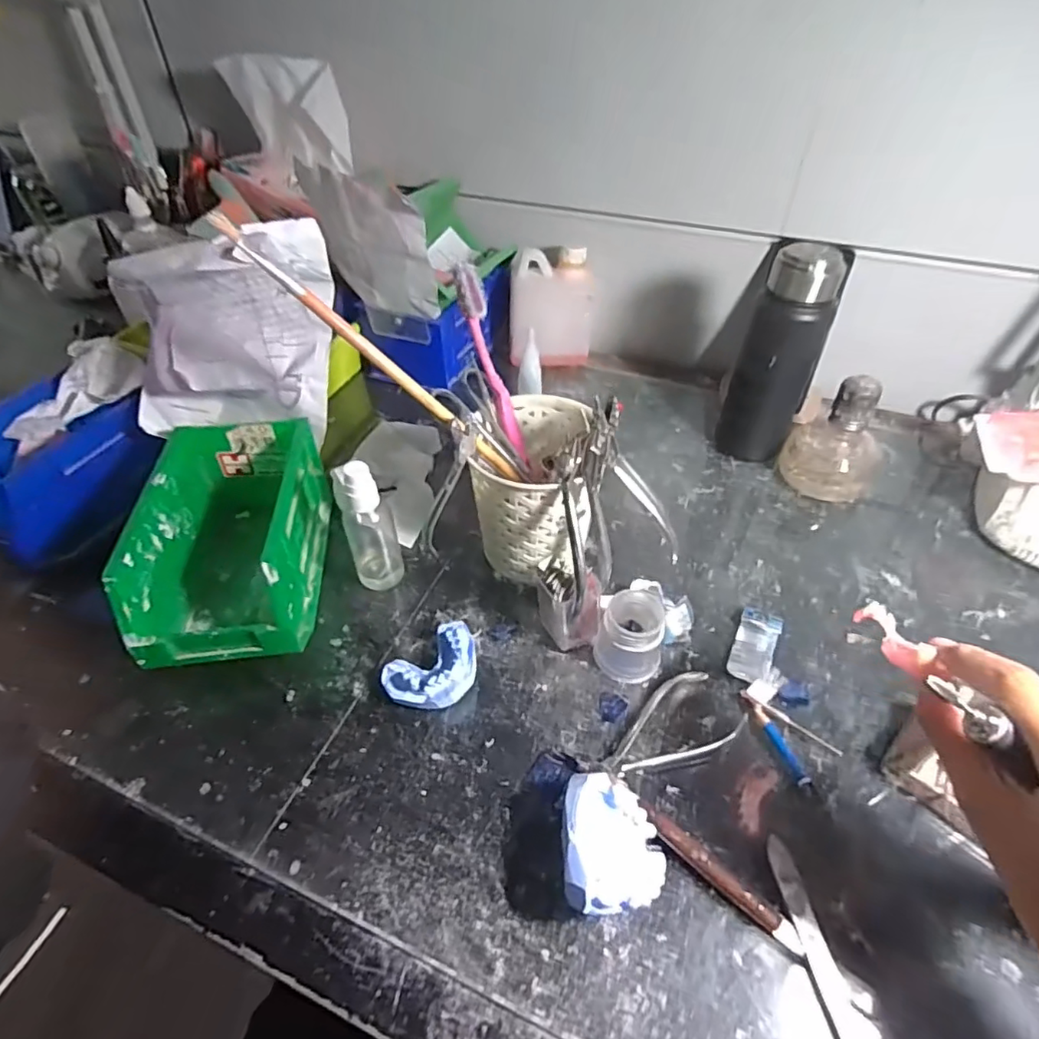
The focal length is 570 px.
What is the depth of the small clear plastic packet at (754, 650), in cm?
40.0
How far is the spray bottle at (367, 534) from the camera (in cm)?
41.4
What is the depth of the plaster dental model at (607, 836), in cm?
29.5
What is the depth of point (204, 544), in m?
0.374
